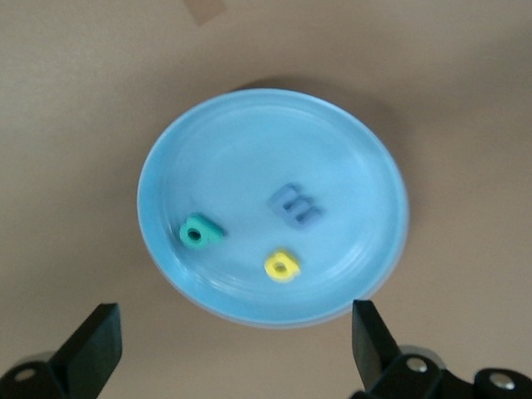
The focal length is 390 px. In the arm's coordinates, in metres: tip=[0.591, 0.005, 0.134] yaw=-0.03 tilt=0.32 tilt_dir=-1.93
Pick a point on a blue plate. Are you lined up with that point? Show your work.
Blue plate: pixel (278, 170)
Going straight down, the gripper lands at: (269, 170)
Offset right in the picture ~ 0.007 m
Offset up in the picture ~ 0.000 m
Picture right, in the arm's axes = (cos(yaw), sin(yaw)) = (cos(-0.03), sin(-0.03)) = (1.000, -0.030)
Picture up, in the arm's axes = (-sin(yaw), cos(yaw)) = (0.030, 1.000)
Move = offset right * picture right + offset up * picture up = 0.007 * (1.000, -0.030) + 0.000 * (0.030, 1.000) = (0.007, 0.000) m
Target = tip + move = (0.591, 0.005) + (0.007, 0.000) = (0.598, 0.005) m
Distance to move = sqrt(0.007**2 + 0.000**2) = 0.007 m
Lined up (within 0.02 m)? 0.007 < 0.02, so yes
